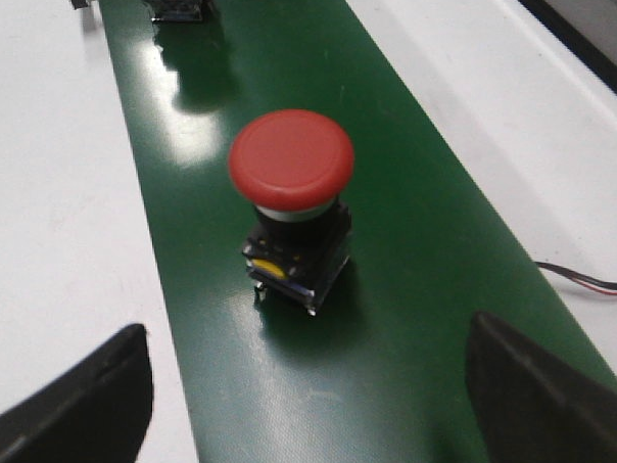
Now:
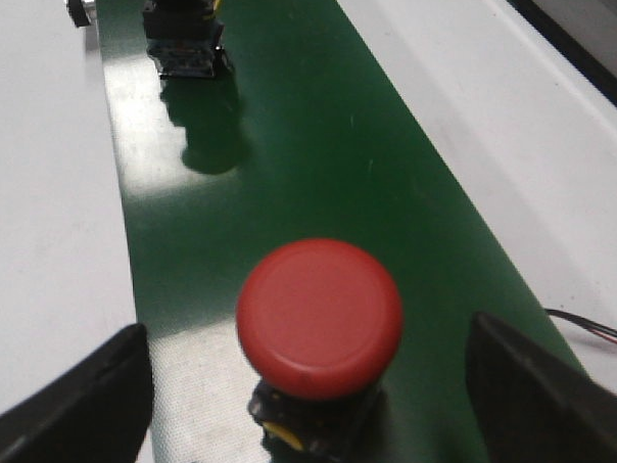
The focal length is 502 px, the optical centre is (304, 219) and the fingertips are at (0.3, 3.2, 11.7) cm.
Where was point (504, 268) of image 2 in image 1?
[495, 226]
